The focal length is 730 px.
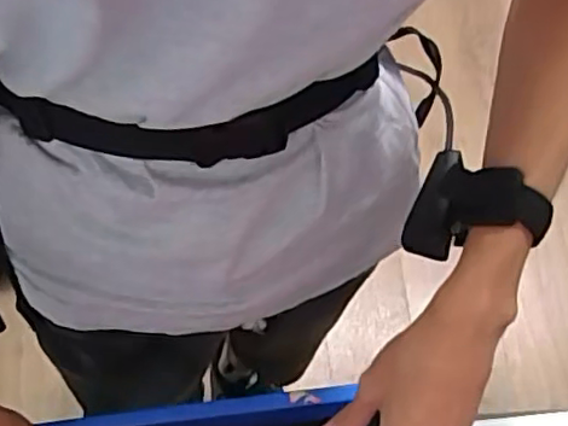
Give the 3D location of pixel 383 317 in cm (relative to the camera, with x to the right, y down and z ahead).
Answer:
(20.8, 22.0, 151.6)

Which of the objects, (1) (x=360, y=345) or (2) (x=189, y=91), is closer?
(2) (x=189, y=91)

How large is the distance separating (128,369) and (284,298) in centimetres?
20.5

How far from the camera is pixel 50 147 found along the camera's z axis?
479mm

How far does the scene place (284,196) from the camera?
0.49 metres

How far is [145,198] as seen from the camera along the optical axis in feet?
1.52

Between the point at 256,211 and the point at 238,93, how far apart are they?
4.78 inches

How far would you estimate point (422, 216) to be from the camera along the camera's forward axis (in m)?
0.49

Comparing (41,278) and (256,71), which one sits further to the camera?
(41,278)

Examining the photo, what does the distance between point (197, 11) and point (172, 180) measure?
0.501 ft

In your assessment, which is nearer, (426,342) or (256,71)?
(256,71)

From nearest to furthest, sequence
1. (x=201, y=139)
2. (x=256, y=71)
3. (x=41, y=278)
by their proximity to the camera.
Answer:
(x=256, y=71), (x=201, y=139), (x=41, y=278)

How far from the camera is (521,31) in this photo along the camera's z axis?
1.525 ft

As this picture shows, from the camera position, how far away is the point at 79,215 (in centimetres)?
49.0

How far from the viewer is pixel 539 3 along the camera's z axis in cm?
45.0

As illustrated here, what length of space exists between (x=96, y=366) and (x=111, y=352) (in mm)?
50

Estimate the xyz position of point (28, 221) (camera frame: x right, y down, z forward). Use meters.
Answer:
(-0.186, 0.006, 0.527)

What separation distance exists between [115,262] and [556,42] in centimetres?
31.9

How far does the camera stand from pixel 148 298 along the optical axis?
548mm

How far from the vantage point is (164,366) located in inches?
27.92

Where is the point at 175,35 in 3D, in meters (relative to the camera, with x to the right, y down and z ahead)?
(-0.050, -0.082, 0.345)

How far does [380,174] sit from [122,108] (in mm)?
198

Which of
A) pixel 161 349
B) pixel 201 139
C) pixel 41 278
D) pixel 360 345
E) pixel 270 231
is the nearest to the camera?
pixel 201 139
